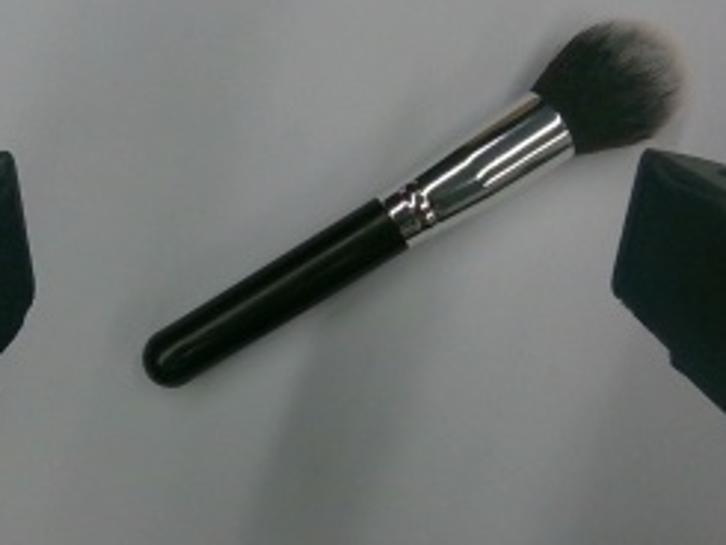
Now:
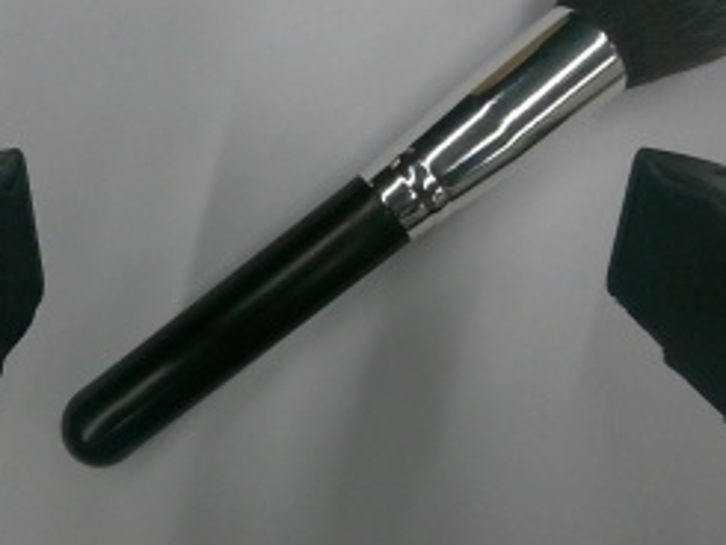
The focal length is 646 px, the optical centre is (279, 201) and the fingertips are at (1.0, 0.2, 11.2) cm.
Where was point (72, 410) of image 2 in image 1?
[154, 340]
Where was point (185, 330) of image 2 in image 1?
[239, 293]
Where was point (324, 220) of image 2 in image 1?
[345, 227]
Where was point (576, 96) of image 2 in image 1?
[536, 156]
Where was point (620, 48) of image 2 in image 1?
[570, 126]
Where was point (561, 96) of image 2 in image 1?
[525, 155]
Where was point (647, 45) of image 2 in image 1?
[589, 125]
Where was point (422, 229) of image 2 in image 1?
[419, 239]
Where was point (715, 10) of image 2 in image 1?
[636, 104]
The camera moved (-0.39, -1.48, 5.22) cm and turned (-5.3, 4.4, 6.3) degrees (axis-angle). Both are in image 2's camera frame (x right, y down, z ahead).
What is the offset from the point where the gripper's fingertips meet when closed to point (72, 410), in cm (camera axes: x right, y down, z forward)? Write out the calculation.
Same point in image 1: (154, 340)
Lens distortion: small
Corrected for the turn = (154, 340) rotated by (5.3, -4.4, -6.3) degrees = (117, 296)
Disparity in y = 296 − 410 = -114 px
Pixels from centre = 296 − 201 = 95 px
Depth = (focal length × move down − pixels from centre × move ahead) ÷ disparity = (646 × (-1.48) − 95 × 5.22) ÷ (-114) = (-956.08 − 495.9) ÷ (-114) = -1451.98 ÷ (-114) = 12.7 cm
Right of the camera = (x − centre x) × depth ÷ focal length = (72 − 279) × 12.7 ÷ 646 = -4.1 cm
Down from the camera = (y − centre y) × depth ÷ focal length = (410 − 201) × 12.7 ÷ 646 = 4.1 cm
From the fingertips = (right, down, depth) − fingertips = (-4.1, 4.1, 12.7) − (1.0, 0.2, 11.2) = (-5.1, 3.9, 1.5) cm
Between the fingers? no
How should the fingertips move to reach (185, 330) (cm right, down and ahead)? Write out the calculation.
Same point in image 1: (239, 293)
Lens distortion: small
Corrected for the turn = (239, 293) rotated by (5.3, -4.4, -6.3) degrees = (197, 240)
Disparity in y = 240 − 330 = -90 px
Pixels from centre = 240 − 201 = 39 px
Depth = (focal length × move down − pixels from centre × move ahead) ÷ disparity = (646 × (-1.48) − 39 × 5.22) ÷ (-90) = (-956.08 − 203.58) ÷ (-90) = -1159.66 ÷ (-90) = 12.9 cm
Right of the camera = (x − centre x) × depth ÷ focal length = (185 − 279) × 12.9 ÷ 646 = -1.9 cm
Down from the camera = (y − centre y) × depth ÷ focal length = (330 − 201) × 12.9 ÷ 646 = 2.6 cm
From the fingertips = (right, down, depth) − fingertips = (-1.9, 2.6, 12.9) − (1.0, 0.2, 11.2) = (-2.9, 2.4, 1.7) cm
Between the fingers? no
